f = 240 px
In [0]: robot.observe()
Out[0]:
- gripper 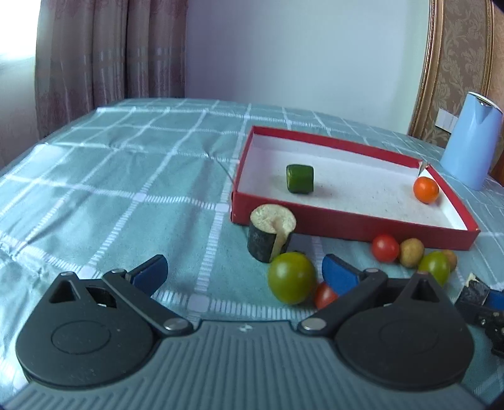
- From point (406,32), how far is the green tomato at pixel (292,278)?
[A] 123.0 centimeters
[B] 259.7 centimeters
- [A] 123.0 centimeters
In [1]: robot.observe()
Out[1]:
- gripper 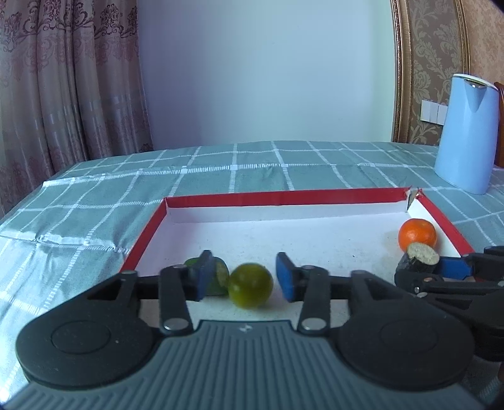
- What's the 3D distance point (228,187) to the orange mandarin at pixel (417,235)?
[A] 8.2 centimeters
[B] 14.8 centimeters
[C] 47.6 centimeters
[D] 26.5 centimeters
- [D] 26.5 centimeters
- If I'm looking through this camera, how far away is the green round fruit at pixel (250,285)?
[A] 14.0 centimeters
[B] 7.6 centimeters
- [A] 14.0 centimeters
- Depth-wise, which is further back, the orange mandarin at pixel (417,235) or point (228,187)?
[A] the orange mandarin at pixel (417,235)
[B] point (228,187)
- [B] point (228,187)
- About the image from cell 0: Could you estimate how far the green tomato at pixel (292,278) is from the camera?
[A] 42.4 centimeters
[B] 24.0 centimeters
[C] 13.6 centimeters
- [C] 13.6 centimeters
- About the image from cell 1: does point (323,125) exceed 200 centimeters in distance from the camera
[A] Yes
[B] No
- [B] No
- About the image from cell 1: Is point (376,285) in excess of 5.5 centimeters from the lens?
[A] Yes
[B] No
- [A] Yes
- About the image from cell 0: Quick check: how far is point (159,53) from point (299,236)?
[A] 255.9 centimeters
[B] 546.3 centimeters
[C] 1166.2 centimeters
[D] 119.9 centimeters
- [D] 119.9 centimeters
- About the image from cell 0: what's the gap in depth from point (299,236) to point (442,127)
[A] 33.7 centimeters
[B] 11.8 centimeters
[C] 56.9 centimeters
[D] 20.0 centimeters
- [C] 56.9 centimeters
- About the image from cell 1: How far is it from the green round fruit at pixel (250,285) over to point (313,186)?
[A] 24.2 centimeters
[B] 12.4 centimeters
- [A] 24.2 centimeters
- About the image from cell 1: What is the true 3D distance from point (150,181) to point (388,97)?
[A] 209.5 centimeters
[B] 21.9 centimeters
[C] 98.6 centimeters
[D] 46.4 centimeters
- [C] 98.6 centimeters
